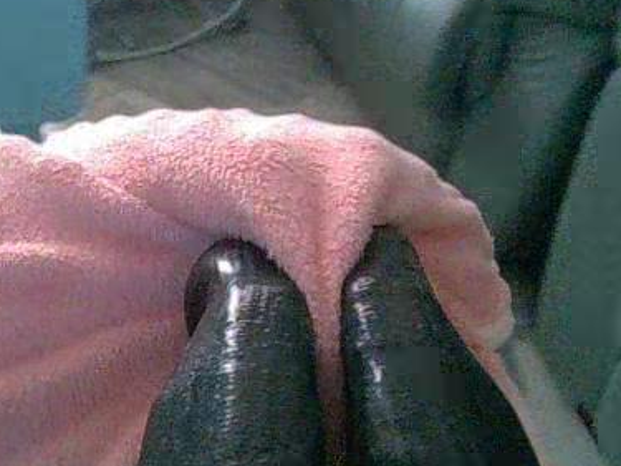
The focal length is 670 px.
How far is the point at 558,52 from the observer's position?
0.841 metres

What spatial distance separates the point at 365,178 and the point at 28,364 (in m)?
0.054

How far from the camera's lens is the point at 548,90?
86.7 centimetres

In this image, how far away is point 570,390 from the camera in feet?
3.106

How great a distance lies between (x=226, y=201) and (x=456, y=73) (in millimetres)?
959

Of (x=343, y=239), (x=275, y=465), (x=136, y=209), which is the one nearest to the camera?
(x=275, y=465)

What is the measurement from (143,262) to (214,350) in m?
0.040

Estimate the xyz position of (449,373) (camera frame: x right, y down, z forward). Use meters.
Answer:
(0.013, 0.013, 0.066)

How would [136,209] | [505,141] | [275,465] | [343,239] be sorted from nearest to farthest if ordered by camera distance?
[275,465] → [343,239] → [136,209] → [505,141]

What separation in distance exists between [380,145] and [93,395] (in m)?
0.055

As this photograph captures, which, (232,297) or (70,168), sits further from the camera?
(70,168)

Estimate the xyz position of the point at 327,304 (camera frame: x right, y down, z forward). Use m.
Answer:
(0.002, 0.008, 0.076)

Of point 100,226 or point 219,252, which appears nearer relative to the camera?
point 219,252

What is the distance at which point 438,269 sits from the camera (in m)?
0.112

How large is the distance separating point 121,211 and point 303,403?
0.053 metres

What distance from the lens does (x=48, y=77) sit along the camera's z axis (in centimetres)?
62.6

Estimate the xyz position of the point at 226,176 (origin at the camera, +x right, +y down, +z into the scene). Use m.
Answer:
(-0.012, -0.008, 0.091)

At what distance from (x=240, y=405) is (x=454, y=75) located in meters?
0.992

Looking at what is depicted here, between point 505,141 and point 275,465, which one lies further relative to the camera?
point 505,141

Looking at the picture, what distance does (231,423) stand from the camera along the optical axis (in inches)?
2.32

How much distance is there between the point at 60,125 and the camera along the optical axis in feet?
2.171

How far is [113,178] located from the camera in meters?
0.108

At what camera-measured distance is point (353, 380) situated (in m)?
0.068
